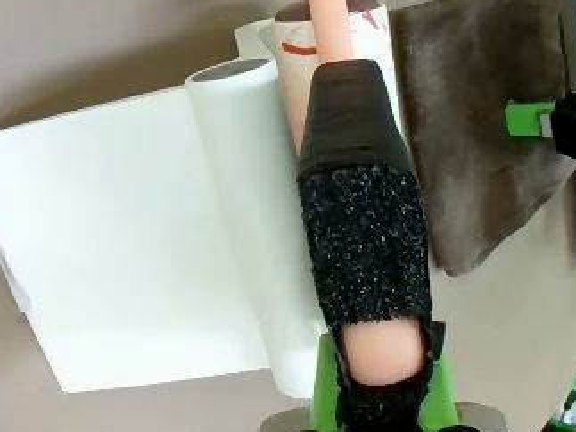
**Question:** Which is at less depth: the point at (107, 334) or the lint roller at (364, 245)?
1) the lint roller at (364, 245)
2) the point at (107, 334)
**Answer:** 1

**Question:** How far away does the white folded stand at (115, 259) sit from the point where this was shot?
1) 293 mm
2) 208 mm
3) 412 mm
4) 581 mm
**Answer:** 2

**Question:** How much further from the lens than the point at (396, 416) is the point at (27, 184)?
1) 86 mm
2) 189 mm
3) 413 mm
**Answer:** 1

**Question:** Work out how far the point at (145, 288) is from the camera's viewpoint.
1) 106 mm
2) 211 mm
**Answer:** 2

